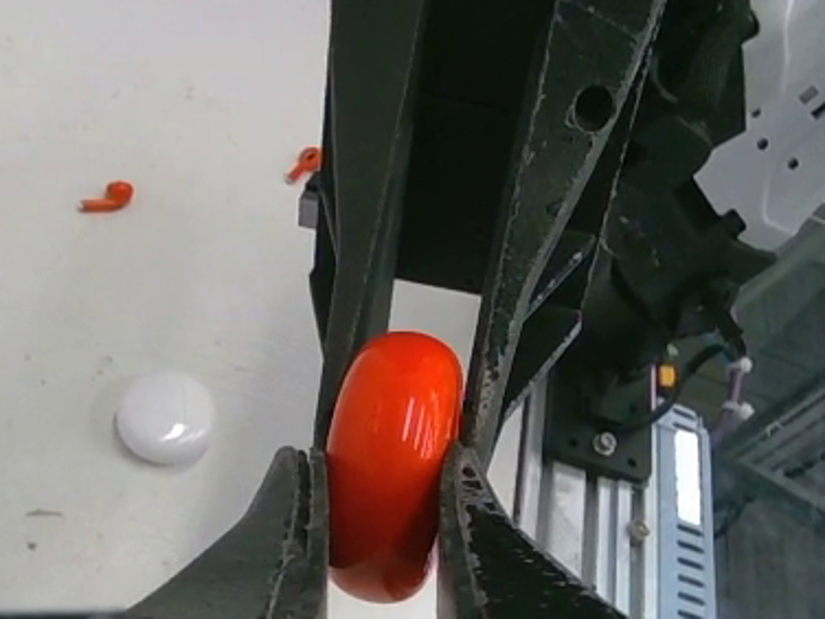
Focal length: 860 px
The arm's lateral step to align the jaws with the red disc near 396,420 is 0.1 cm to the right.
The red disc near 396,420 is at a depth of 13.8 cm.
